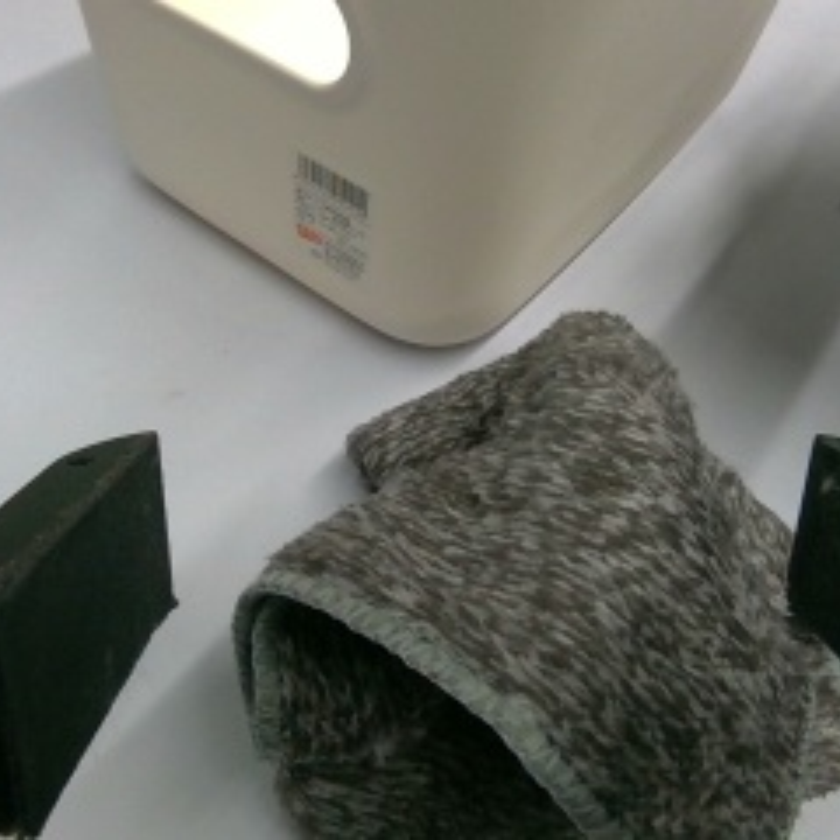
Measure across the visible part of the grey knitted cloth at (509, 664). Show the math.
Actual span ≈ 13.0 cm
Edge pixels: (280, 787), (777, 521)
Span in the image = √((777 - 280)² + (787 - 521)²) = 564 px
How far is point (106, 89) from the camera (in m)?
0.25
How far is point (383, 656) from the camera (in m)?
0.14
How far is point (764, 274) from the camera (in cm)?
29.7
